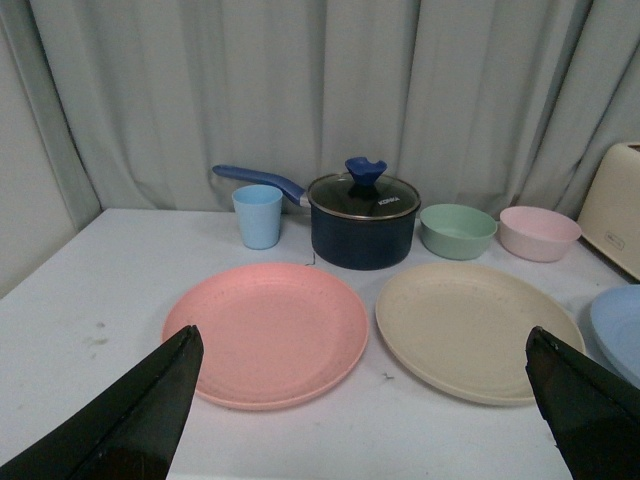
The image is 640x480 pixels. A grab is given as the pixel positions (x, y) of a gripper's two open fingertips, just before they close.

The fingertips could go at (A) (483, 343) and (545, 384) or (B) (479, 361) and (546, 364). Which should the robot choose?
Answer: A

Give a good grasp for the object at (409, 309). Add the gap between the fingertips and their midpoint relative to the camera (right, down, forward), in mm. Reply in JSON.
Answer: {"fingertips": [[499, 340], [529, 350]], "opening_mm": 33, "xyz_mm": [222, 114, 453]}

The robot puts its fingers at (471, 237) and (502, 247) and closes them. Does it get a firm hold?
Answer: Yes

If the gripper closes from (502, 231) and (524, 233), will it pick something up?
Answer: No

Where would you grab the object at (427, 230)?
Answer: [[474, 235], [496, 238]]

